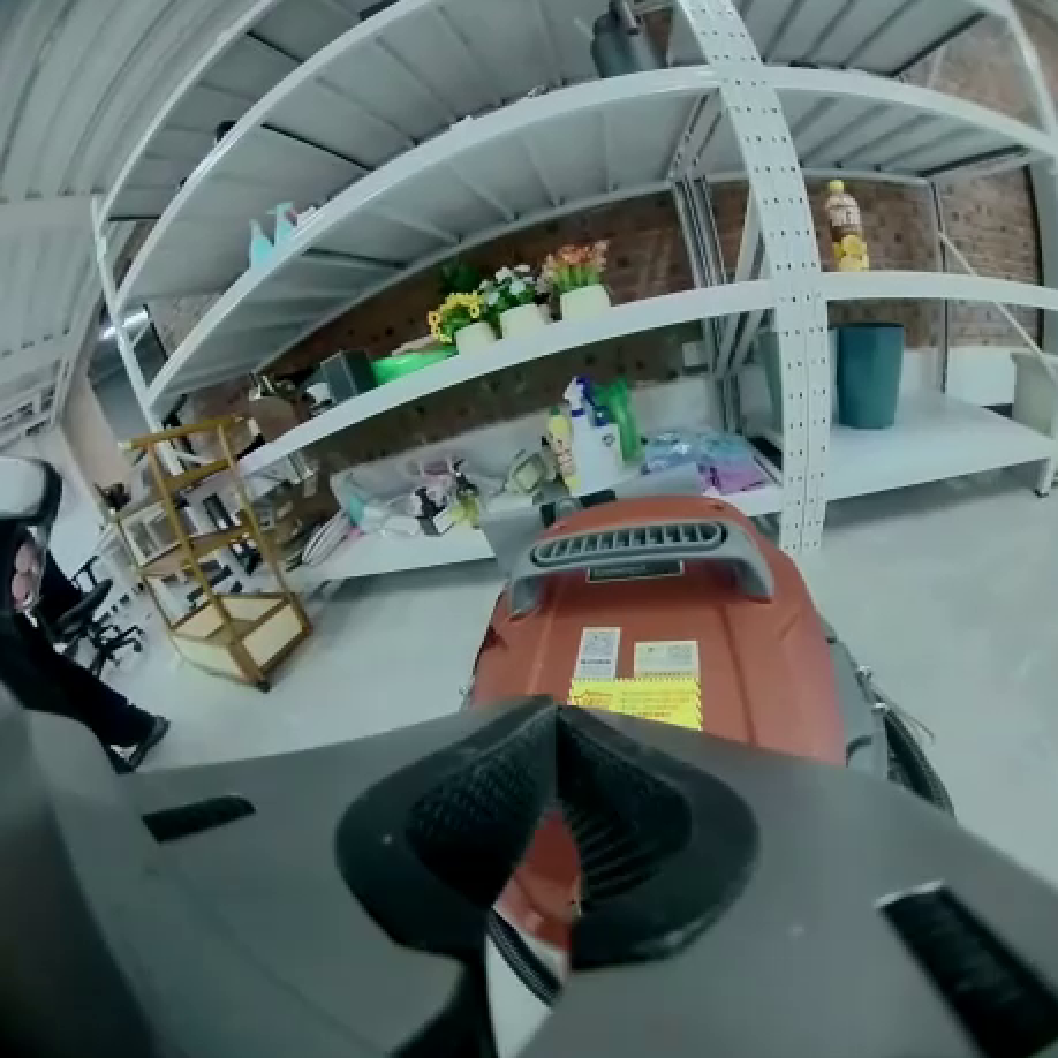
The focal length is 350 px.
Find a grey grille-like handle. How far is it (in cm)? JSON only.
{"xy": [635, 545], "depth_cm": 17.6}
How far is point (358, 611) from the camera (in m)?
1.108
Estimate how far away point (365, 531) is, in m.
1.167
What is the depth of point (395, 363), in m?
0.763
